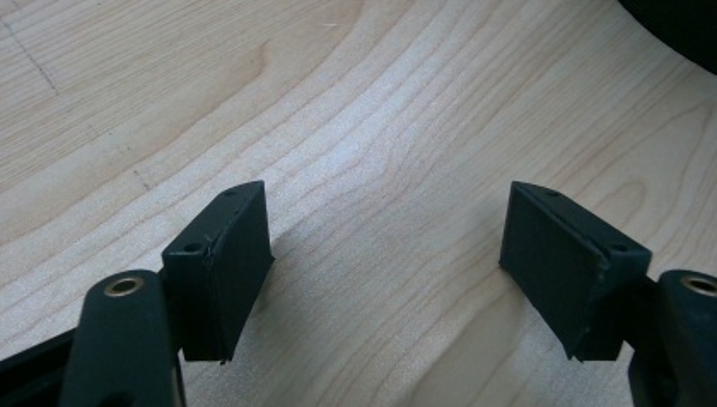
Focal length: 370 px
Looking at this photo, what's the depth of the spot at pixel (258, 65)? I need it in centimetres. The spot at pixel (258, 65) appears at a camera distance of 14.2cm.
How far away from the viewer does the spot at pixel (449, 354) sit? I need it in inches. The spot at pixel (449, 354) lies at roughly 3.8in from the camera.
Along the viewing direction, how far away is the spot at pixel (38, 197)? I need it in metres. The distance between the lens and the spot at pixel (38, 197) is 0.115m.
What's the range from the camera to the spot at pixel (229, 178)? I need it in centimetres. Along the camera's viewing axis, the spot at pixel (229, 178) is 12.0cm out.
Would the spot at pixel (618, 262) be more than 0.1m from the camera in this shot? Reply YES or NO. NO.
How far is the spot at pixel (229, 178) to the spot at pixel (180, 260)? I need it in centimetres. As the crow flies, the spot at pixel (229, 178) to the spot at pixel (180, 260) is 5.9cm.
